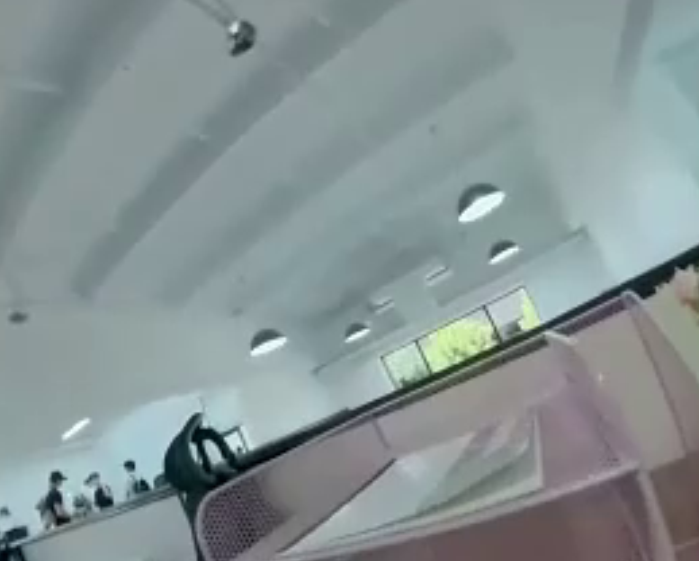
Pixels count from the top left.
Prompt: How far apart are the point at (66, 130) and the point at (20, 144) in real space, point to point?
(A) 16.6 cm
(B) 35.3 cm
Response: B

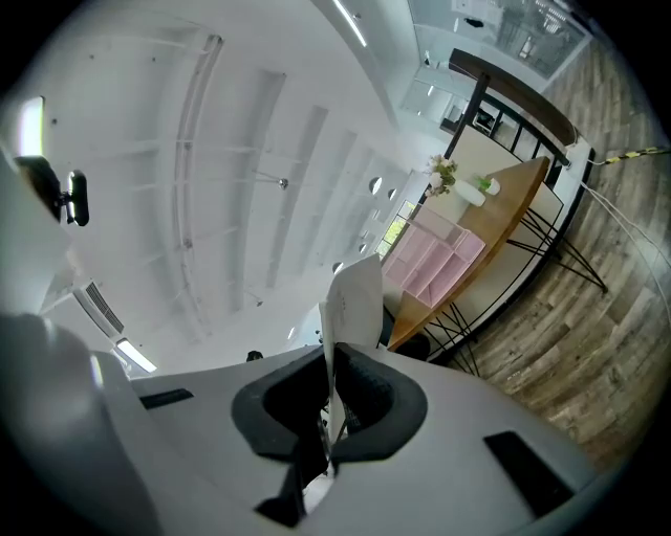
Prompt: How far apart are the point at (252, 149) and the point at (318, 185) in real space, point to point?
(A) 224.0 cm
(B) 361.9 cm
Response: A

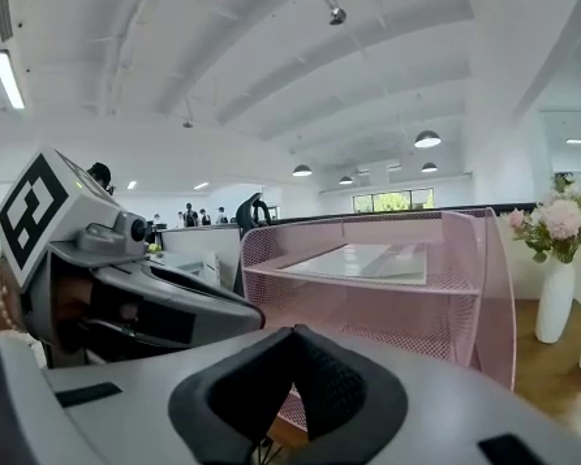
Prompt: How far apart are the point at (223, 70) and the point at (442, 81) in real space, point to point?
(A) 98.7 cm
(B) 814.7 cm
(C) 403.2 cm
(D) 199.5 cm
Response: C

